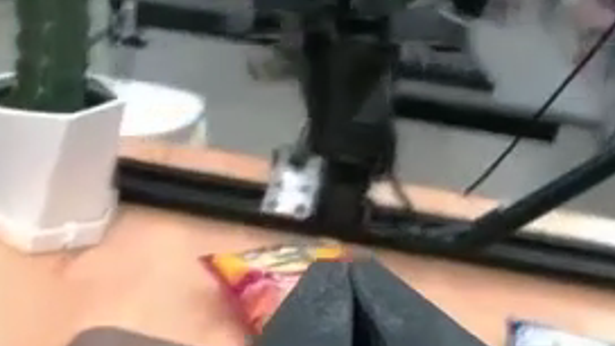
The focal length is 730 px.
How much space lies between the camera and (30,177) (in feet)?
2.12

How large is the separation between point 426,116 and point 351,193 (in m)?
0.41

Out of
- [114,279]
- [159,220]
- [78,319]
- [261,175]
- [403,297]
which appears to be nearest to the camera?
[403,297]

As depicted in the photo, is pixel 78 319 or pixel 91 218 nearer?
pixel 78 319

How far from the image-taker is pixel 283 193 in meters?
0.82

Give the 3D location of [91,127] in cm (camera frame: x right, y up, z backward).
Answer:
(-19.2, 4.0, -64.4)

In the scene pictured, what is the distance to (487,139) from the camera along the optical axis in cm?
117.1

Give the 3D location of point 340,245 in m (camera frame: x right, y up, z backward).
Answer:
(0.034, -0.076, -0.778)

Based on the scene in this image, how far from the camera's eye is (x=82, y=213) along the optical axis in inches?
27.14

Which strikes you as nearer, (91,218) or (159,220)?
(91,218)

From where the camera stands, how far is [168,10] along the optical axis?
3.686 feet

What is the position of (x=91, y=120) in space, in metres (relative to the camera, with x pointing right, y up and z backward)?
(-0.191, 0.046, -0.641)

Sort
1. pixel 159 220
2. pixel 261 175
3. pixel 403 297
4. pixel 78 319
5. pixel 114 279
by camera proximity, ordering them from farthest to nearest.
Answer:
pixel 261 175, pixel 159 220, pixel 114 279, pixel 78 319, pixel 403 297

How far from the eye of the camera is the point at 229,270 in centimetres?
63.7

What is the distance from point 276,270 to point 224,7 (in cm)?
59.0

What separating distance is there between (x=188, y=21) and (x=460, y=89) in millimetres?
433

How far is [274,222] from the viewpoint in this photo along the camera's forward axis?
78.4cm

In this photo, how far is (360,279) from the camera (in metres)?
0.10

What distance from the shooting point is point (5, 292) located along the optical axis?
61.4cm

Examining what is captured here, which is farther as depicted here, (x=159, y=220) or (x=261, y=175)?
(x=261, y=175)

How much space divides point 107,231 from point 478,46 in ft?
2.96

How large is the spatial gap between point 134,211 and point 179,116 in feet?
2.93

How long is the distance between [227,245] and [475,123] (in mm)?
541
